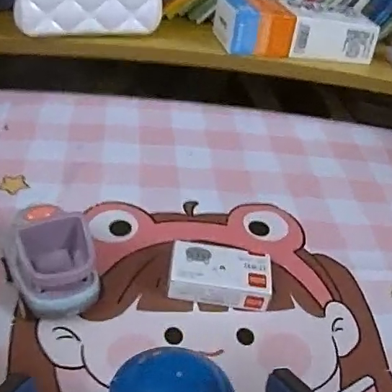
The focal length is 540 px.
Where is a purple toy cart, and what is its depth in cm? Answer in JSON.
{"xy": [52, 269], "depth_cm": 24.9}
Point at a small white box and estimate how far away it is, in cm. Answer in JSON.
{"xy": [220, 286], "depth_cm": 27.5}
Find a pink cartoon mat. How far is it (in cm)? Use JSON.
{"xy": [298, 158], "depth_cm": 39.6}
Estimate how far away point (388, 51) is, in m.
0.465
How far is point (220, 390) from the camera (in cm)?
16.5
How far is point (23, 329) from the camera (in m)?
0.260
